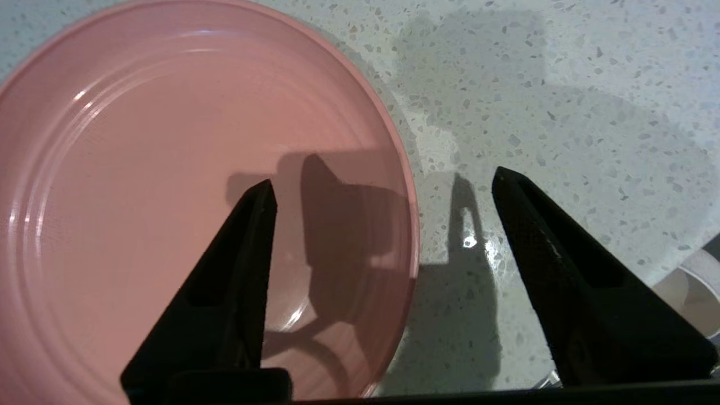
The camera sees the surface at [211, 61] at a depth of 6.7 inches.
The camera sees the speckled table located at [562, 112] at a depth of 6.4 inches.
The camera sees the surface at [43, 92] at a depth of 6.6 inches.
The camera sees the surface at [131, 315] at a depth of 6.7 inches.
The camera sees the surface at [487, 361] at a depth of 6.1 inches.
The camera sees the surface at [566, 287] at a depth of 3.4 inches.
